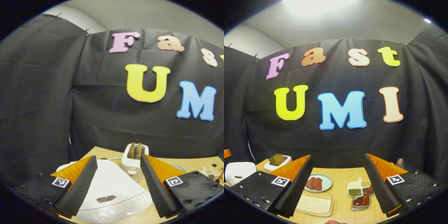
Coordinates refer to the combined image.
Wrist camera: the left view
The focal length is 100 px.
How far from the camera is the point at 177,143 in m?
0.652

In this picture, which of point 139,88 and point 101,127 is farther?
point 101,127

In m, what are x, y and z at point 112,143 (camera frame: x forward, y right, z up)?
(0.835, 0.002, -0.313)

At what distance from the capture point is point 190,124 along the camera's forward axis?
0.597 meters

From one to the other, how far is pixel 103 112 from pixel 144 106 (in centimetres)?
34.2

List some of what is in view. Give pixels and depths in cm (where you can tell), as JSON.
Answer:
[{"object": "white toaster", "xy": [133, 163], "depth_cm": 40.4}, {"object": "closed white rice cooker", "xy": [112, 189]}]

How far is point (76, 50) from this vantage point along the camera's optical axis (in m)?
0.815

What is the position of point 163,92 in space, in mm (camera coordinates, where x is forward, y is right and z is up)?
(660, 381, 171)

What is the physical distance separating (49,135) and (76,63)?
838 mm

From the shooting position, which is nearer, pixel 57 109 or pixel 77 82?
pixel 57 109

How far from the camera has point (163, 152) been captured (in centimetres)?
70.2

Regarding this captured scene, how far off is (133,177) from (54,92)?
0.900 m

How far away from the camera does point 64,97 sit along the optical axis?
2.701 feet

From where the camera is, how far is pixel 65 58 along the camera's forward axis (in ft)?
2.420

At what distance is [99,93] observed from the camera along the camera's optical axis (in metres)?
0.833

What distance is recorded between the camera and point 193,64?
51.8 cm

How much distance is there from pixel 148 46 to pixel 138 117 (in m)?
0.720
